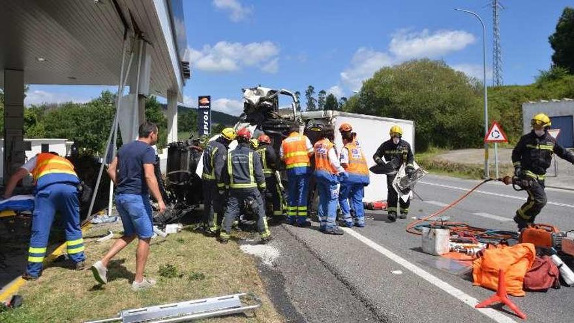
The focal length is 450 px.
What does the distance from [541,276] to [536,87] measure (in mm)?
45188

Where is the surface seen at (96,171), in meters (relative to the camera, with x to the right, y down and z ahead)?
(-5.08, 0.26, 12.03)

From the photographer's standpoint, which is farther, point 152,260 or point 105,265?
point 152,260

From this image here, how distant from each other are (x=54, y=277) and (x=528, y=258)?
535 centimetres

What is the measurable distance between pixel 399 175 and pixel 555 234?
3.53 meters

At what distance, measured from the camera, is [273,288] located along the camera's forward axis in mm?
5000

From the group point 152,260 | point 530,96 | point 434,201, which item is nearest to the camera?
point 152,260

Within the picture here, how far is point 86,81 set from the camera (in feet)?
59.3

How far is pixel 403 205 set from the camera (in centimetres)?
888

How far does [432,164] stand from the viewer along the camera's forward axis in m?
28.0

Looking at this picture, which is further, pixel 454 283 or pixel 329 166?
pixel 329 166

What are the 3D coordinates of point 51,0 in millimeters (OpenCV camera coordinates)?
(-4219, -2883, 8078)

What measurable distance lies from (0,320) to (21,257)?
292 cm

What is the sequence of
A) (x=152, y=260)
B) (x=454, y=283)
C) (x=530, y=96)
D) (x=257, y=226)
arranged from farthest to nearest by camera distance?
(x=530, y=96) > (x=257, y=226) > (x=152, y=260) > (x=454, y=283)

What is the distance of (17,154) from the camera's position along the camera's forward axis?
51.3 feet

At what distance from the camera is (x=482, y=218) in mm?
9320

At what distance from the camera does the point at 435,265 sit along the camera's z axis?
563 cm

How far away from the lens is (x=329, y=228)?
24.4 ft

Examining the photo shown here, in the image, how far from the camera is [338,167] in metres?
7.50

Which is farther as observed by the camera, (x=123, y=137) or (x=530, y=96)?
(x=530, y=96)

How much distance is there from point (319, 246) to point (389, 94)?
3831 cm

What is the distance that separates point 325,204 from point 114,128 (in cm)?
430

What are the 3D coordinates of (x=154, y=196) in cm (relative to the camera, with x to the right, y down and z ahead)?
(-144, 38, 490)
